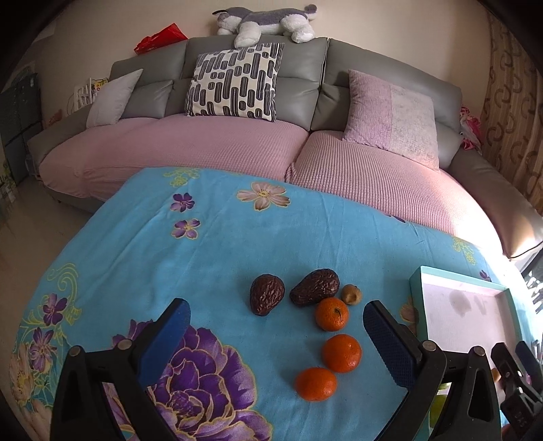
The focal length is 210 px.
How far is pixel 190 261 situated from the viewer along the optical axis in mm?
241

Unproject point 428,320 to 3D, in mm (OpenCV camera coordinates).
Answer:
(204, 108, 206)

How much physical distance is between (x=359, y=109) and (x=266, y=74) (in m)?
0.387

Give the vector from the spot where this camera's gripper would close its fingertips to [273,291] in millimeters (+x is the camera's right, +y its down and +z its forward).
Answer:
(-1, 17, 73)

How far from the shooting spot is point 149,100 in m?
0.816

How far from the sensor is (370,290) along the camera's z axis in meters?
0.241

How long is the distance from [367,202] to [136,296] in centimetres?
43.3

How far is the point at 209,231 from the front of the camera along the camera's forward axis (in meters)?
0.278

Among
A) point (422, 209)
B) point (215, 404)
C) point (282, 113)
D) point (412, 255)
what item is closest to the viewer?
point (215, 404)

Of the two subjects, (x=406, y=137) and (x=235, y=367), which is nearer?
(x=235, y=367)

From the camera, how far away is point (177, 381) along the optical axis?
0.143m

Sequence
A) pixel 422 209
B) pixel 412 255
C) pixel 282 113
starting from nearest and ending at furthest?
pixel 412 255, pixel 422 209, pixel 282 113

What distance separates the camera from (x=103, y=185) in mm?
513

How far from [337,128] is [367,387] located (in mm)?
899

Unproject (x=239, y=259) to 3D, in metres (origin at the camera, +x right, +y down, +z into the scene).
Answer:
(-0.044, 0.024, 0.253)

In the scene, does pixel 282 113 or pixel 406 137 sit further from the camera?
pixel 282 113

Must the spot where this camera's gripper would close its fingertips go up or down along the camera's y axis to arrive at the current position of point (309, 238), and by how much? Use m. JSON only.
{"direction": "up", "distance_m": 0.035}

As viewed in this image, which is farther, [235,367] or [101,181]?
[101,181]

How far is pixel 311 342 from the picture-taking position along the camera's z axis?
0.625ft

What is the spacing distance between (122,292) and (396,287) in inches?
13.79

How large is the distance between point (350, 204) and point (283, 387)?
1.028 feet

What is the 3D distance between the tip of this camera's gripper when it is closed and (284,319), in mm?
92

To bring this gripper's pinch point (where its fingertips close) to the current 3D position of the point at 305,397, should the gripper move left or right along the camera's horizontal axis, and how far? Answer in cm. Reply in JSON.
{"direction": "right", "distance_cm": 2.6}

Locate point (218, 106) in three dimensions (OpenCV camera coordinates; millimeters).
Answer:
(-218, -512, 660)

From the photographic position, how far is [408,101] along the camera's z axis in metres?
0.556

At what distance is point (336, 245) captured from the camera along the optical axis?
11.30 inches

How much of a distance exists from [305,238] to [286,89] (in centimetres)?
78.3
